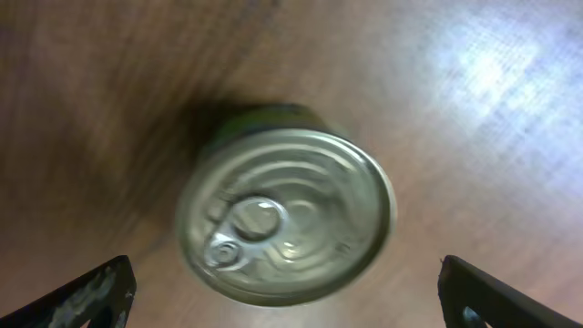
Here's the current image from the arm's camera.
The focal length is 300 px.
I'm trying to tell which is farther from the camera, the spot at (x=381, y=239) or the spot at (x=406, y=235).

the spot at (x=406, y=235)

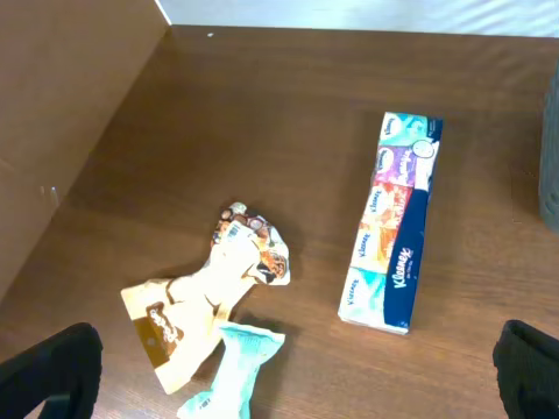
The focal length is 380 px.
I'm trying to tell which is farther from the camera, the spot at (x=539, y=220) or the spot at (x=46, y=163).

the spot at (x=46, y=163)

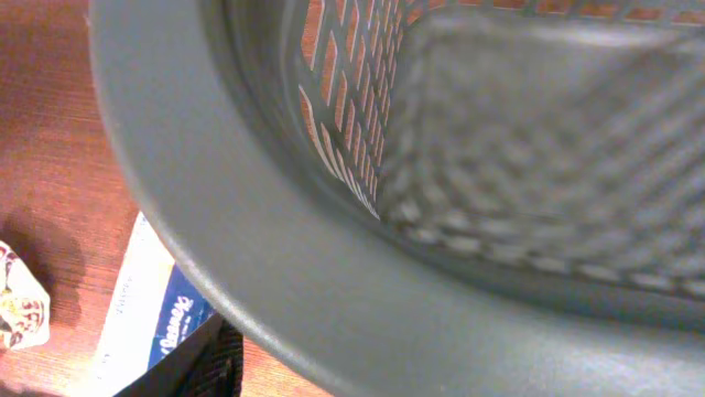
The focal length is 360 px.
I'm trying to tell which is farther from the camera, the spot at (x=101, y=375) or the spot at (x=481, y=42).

the spot at (x=481, y=42)

